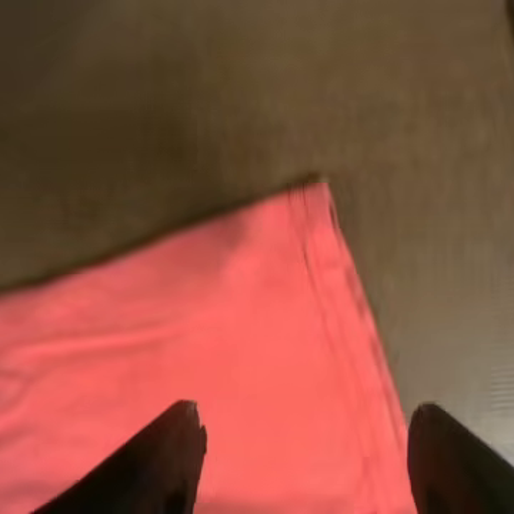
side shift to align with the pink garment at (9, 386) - left by 0.130 m
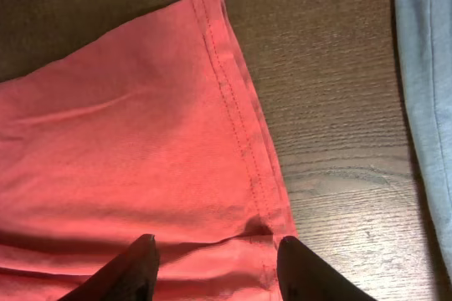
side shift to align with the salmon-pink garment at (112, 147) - left by 0.068 m
